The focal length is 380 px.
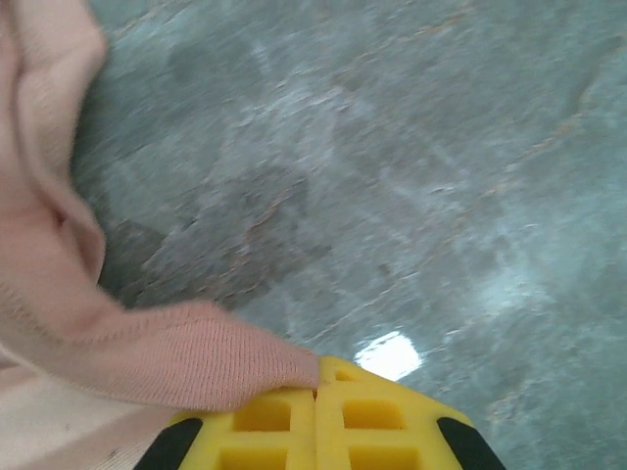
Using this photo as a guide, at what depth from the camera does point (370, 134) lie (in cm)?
14.2

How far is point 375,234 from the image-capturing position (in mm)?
146

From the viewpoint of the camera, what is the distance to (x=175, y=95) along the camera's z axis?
0.433ft

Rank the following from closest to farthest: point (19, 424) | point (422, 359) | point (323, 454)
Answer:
point (323, 454), point (19, 424), point (422, 359)

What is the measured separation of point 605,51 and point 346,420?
174mm

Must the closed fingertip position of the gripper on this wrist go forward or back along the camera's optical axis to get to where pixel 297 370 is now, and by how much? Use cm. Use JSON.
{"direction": "back", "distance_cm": 1.9}

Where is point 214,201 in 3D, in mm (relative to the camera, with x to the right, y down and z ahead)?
(-37, -11, 137)

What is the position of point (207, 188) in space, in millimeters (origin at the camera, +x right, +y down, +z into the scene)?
(-39, -15, 136)

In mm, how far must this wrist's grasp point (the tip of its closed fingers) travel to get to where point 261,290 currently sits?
55

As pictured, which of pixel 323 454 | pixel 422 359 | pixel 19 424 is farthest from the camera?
pixel 422 359

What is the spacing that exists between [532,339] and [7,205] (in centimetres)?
19.2

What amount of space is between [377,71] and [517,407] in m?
0.15

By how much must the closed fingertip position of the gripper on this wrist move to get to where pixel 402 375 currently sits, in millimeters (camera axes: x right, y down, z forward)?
(33, 22, 59)

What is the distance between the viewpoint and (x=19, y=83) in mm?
118

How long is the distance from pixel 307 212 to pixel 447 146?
60 millimetres

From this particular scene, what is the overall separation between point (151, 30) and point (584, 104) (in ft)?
0.55

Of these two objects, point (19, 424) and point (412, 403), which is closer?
point (412, 403)

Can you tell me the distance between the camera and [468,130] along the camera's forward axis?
14.7 centimetres

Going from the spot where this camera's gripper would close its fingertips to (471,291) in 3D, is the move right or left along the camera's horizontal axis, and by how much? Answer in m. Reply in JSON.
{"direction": "right", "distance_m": 0.062}

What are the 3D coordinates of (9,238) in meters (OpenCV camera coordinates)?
(-0.083, 0.002, 0.103)

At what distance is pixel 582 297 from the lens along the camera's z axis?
16.0 centimetres

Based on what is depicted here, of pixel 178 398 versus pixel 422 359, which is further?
pixel 422 359

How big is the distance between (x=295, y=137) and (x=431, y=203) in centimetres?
5.8

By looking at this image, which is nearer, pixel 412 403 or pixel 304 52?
pixel 412 403

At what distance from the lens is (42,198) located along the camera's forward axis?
0.12 metres

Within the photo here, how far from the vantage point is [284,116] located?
13.7cm

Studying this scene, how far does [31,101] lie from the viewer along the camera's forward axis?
11.6 centimetres
